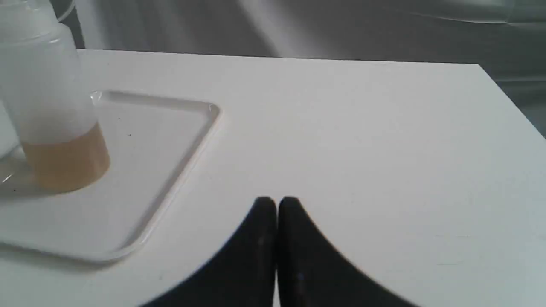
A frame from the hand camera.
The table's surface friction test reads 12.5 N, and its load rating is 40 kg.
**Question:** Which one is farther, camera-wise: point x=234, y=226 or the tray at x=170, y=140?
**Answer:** the tray at x=170, y=140

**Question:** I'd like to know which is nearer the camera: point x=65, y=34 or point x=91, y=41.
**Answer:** point x=65, y=34

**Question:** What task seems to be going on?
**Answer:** The gripper seems to be getting ready to handle a bottle on a tray.

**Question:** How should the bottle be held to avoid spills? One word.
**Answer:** Upright

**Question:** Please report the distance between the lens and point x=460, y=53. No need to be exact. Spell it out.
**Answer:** one thousand ninety-three millimetres

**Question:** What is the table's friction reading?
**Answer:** The table's friction reading is 12.5 N.

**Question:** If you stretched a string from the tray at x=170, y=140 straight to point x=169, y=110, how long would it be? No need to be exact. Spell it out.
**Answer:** seventy-one millimetres

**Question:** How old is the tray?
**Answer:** I can't tell the tray's age from the photo.

